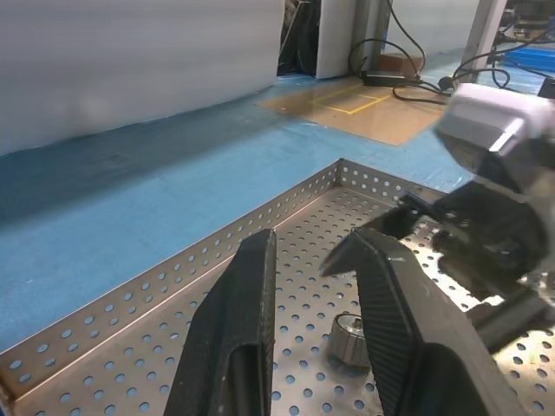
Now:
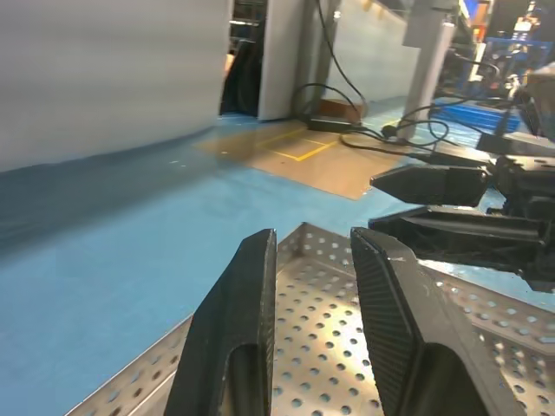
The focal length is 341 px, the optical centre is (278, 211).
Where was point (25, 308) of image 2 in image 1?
[145, 214]
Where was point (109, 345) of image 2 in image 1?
[199, 235]
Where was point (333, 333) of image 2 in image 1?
hidden
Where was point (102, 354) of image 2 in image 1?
[196, 240]
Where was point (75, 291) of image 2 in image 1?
[175, 205]
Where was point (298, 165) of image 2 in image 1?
[349, 118]
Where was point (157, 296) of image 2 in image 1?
[229, 210]
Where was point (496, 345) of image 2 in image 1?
hidden
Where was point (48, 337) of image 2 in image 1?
[161, 229]
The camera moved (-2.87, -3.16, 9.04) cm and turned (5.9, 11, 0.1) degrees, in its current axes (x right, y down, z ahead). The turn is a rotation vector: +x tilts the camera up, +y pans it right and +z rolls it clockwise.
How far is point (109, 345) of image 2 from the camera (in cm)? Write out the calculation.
In image 1: (199, 235)
Lens distortion: small
Corrected for the turn = (199, 235) rotated by (-5.9, -11, -0.1) degrees = (124, 274)
Parallax in y = 274 − 345 = -71 px
Pixels from centre = 274 − 211 = 63 px
Depth = (focal length × move down − pixels from centre × move ahead) ÷ parallax = (341 × (-3.16) − 63 × 9.04) ÷ (-71) = (-1077.56 − 569.52) ÷ (-71) = -1647.08 ÷ (-71) = 23.2 cm
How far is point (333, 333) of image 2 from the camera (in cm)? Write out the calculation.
In image 1: hidden, so can't triangulate
Depth ≈ 26.4 cm
